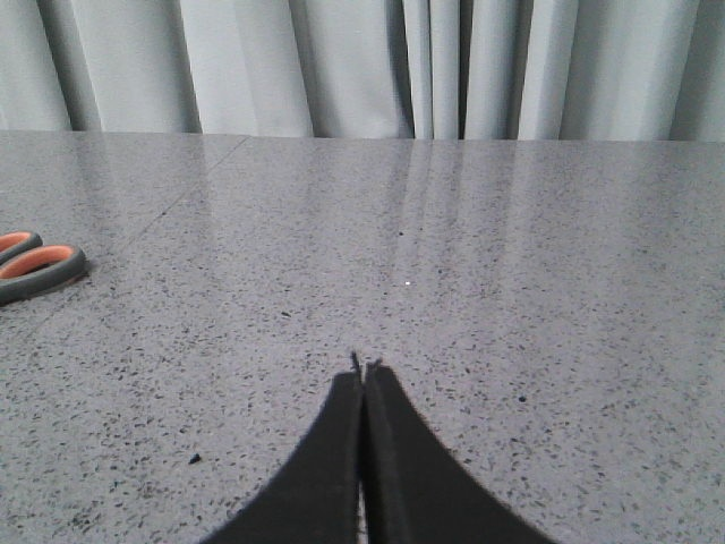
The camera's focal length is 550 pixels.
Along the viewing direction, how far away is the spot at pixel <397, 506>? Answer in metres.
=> About 0.067m.
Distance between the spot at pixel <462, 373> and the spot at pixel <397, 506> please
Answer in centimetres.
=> I'd say 18.7cm.
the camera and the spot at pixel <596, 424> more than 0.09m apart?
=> yes
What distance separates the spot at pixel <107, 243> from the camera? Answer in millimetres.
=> 378mm or so.
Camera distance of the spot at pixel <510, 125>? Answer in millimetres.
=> The spot at pixel <510, 125> sits about 644mm away.
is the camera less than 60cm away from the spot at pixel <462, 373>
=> yes
